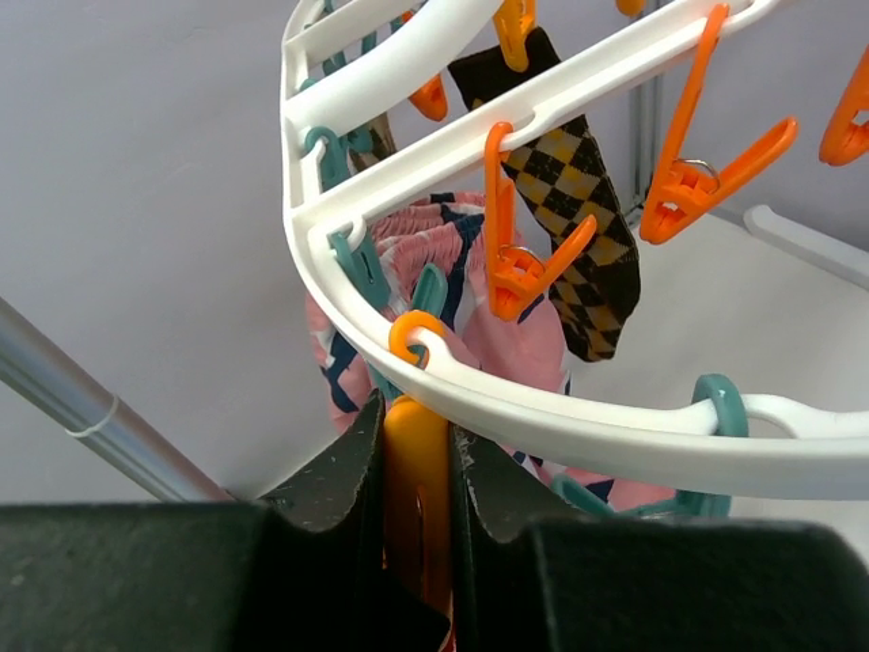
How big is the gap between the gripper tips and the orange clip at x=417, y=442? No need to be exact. Around 0.04 m
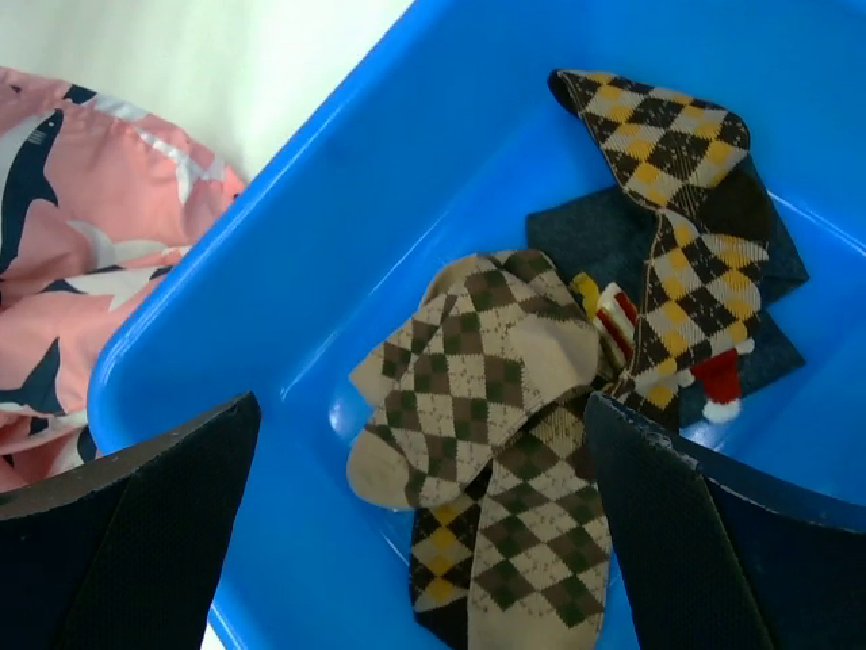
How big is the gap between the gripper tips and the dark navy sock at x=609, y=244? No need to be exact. Around 0.22 m
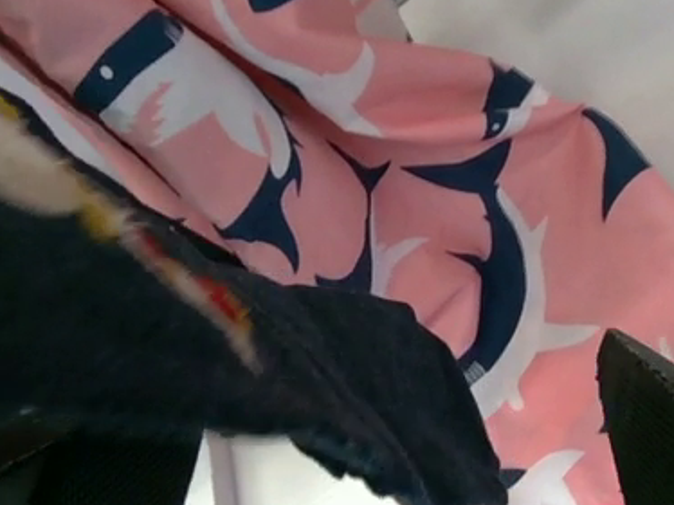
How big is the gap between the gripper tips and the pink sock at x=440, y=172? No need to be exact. Around 0.23 m
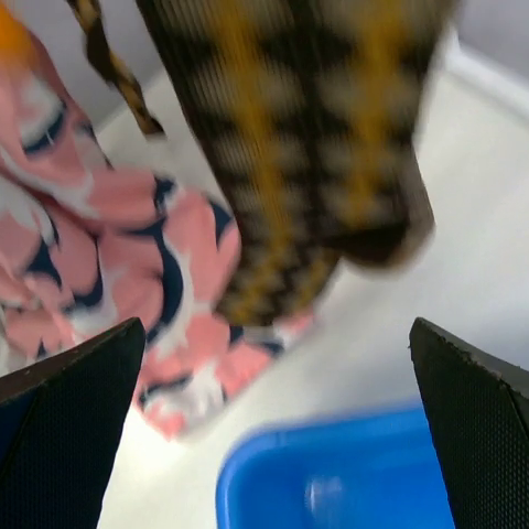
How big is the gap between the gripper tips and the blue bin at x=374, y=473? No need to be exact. Around 0.30 m
